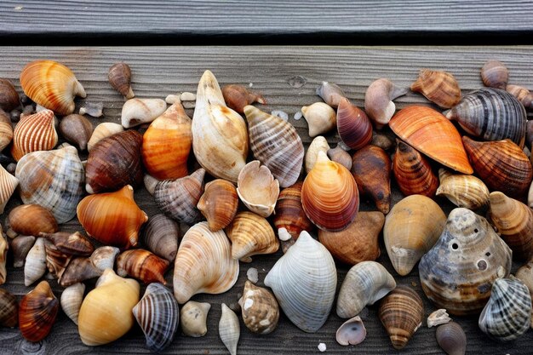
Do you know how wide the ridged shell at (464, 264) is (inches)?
Just about 2.1 inches.
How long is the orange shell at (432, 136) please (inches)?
I'd guess 2.2 inches.
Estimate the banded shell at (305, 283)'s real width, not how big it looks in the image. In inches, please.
About 1.5 inches across.
